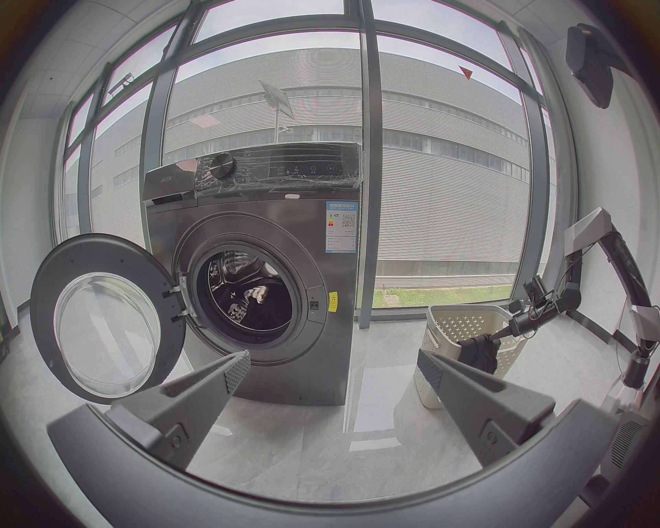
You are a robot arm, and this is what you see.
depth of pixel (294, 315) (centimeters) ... 45
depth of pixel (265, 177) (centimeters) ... 34
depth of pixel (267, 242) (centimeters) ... 39
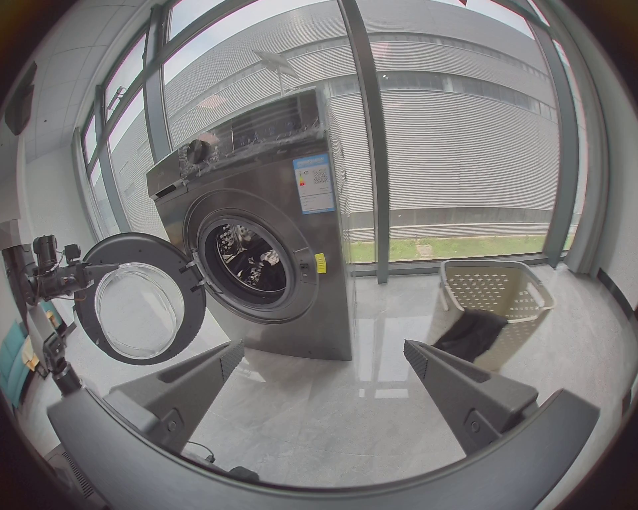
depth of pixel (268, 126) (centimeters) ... 27
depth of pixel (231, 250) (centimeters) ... 66
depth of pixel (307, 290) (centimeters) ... 47
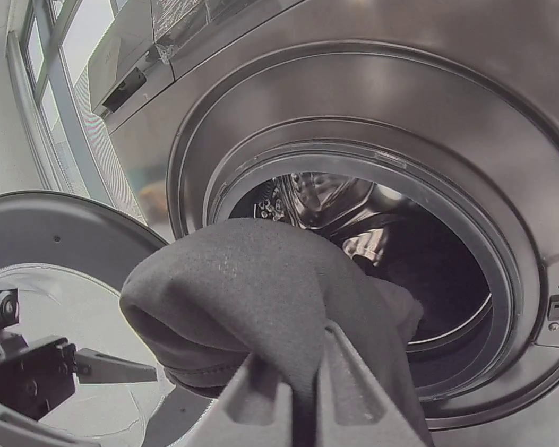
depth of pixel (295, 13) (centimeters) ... 14
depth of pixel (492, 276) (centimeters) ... 17
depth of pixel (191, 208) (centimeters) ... 33
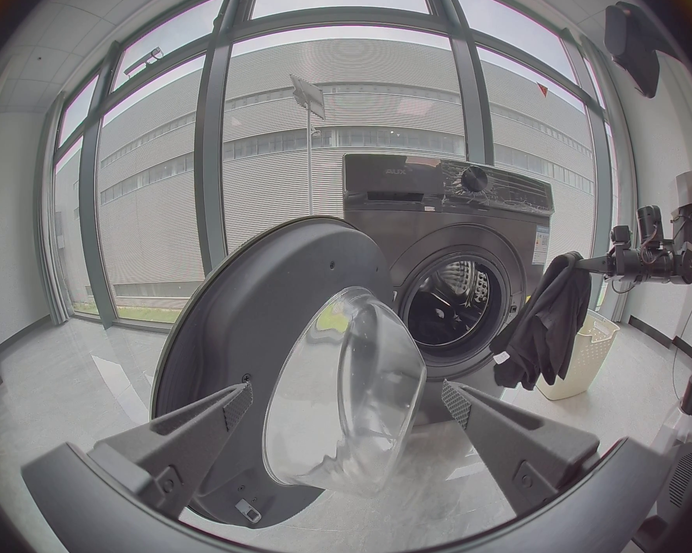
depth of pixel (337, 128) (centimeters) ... 93
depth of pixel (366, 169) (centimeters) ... 40
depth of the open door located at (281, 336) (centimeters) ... 16
